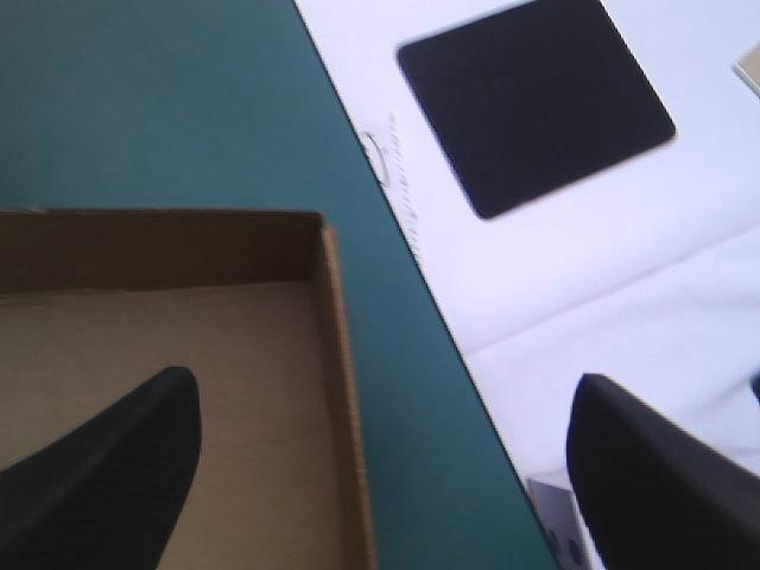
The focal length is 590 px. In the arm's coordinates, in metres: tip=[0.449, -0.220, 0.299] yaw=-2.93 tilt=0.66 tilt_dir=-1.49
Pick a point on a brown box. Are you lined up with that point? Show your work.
Brown box: at (178, 310)
Where the gripper would land, going straight down: (336, 423)
Error right in the image ~ -0.093 m
Error up in the image ~ 0.062 m
Image right, in the arm's axes = (cos(yaw), sin(yaw)) = (cos(-2.93), sin(-2.93)) = (-0.978, -0.210)
Image up, in the arm's axes = (-sin(yaw), cos(yaw)) = (0.210, -0.978)
Move = error right * image right + error up * image up = -0.093 * (-0.978, -0.210) + 0.062 * (0.210, -0.978) = (0.104, -0.041) m
New position = tip + move = (0.449, -0.220) + (0.104, -0.041) = (0.553, -0.261) m
Length of the move = sqrt(0.104**2 + (-0.041)**2) = 0.112 m
Lined up (within 0.02 m)? 0.112 >= 0.02, so no
